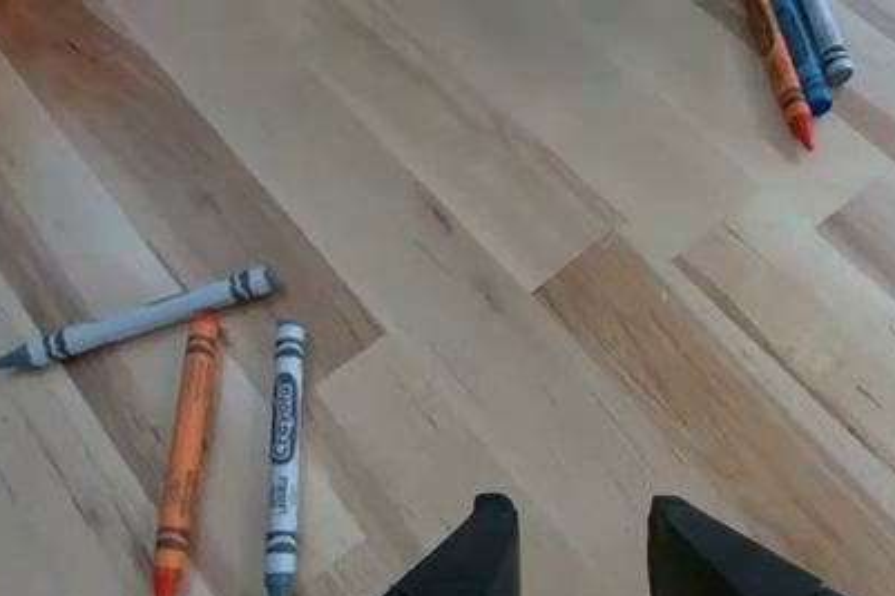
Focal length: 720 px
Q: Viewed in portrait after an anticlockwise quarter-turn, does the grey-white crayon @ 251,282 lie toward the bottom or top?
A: bottom
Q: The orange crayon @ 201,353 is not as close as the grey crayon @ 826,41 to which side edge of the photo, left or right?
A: right
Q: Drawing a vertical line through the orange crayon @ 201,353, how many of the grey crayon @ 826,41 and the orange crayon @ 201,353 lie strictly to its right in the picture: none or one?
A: one
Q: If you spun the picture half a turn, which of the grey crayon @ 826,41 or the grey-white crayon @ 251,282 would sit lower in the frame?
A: the grey crayon
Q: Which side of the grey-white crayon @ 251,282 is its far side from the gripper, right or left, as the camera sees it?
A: left
